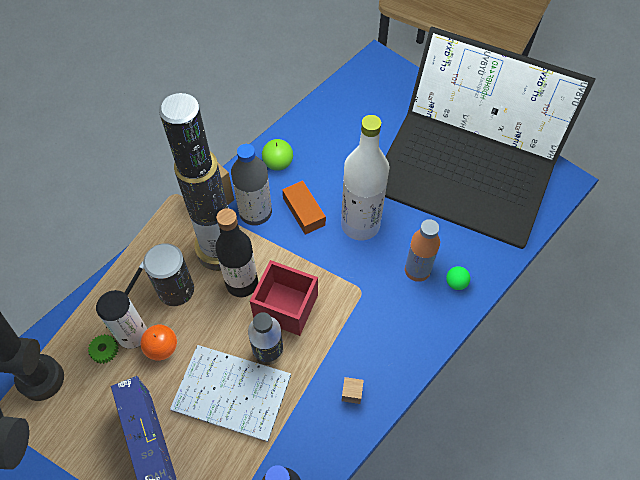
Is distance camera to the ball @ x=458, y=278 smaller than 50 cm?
no
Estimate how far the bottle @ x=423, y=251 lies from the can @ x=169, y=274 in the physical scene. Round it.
Straight line: 43 cm.
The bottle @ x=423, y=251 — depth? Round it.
Approximately 111 cm.
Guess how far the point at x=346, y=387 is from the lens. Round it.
Somewhere near 107 cm.
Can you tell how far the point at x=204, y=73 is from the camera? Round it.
Somewhere near 238 cm.
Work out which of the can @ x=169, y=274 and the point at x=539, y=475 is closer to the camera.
The can @ x=169, y=274 is closest.
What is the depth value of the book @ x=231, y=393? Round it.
Maybe 109 cm.
